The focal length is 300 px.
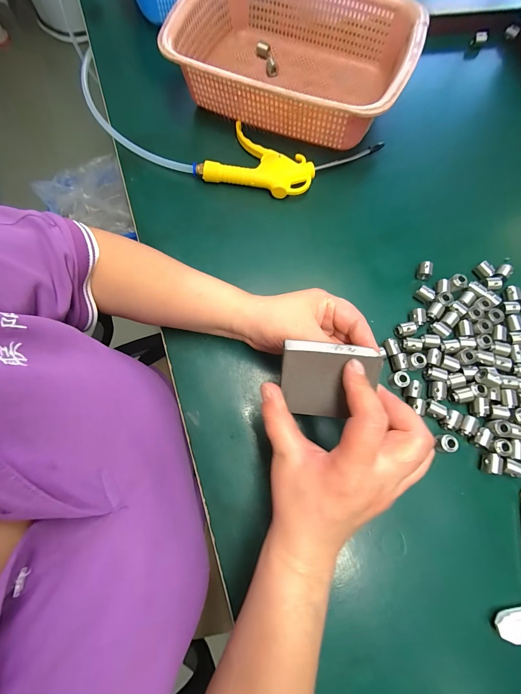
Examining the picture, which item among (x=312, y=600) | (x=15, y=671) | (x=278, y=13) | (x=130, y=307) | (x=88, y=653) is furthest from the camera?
(x=278, y=13)

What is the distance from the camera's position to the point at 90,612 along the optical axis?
169mm

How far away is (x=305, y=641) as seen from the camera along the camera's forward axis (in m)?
0.192

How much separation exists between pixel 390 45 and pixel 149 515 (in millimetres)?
605

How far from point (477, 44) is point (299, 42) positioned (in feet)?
0.881

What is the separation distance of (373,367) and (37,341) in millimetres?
230

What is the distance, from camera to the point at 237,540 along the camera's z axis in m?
0.268

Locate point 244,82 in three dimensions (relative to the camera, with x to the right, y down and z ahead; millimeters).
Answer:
(-18, -297, 328)

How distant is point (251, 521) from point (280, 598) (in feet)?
0.273

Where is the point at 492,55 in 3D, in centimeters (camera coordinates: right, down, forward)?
(35.5, -44.5, 44.6)

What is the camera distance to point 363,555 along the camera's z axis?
268 mm

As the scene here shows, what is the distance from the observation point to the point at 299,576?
0.194 metres

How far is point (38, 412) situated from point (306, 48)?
22.88 inches

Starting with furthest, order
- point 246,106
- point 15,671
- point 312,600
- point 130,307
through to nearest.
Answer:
1. point 246,106
2. point 130,307
3. point 312,600
4. point 15,671

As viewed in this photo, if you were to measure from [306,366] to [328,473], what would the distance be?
0.070 m

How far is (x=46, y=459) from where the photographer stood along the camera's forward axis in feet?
0.590

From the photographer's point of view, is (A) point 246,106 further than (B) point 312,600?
Yes

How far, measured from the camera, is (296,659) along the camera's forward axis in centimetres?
19.1

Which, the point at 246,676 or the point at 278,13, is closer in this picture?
the point at 246,676

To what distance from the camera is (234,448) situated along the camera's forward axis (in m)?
0.291

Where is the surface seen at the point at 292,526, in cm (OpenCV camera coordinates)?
(2.1, 11.8, 19.5)

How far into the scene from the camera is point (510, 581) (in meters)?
0.268
